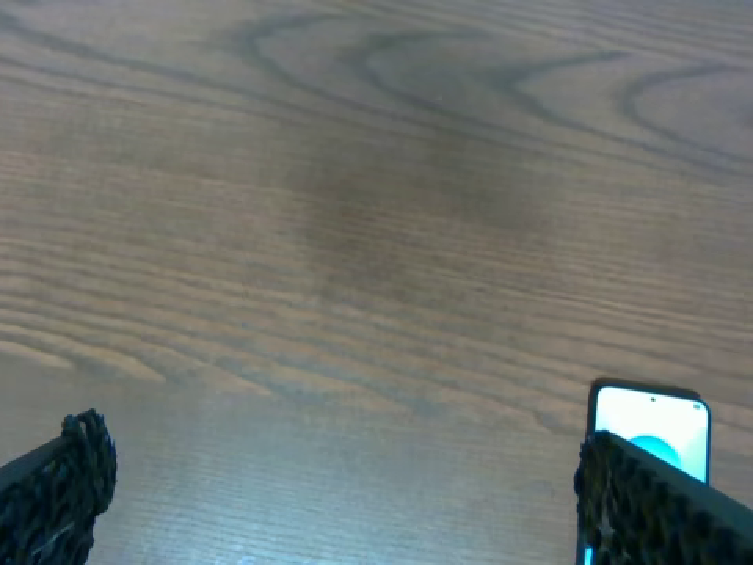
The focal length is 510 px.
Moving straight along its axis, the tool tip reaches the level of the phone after 7.2 in.
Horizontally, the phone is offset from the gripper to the right.
